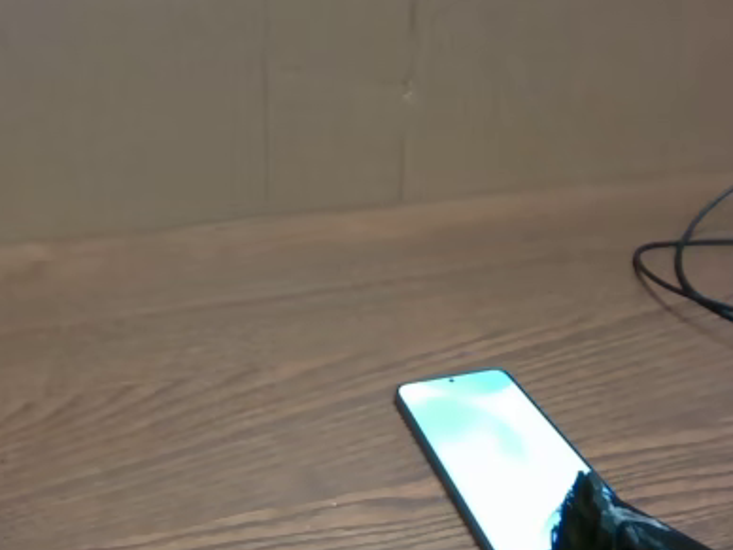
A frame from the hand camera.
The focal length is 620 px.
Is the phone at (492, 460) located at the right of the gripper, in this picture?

Yep.

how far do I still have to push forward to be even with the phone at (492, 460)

7.1in.

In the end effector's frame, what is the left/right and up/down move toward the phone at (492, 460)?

Right by 4.4in / down by 5.7in.

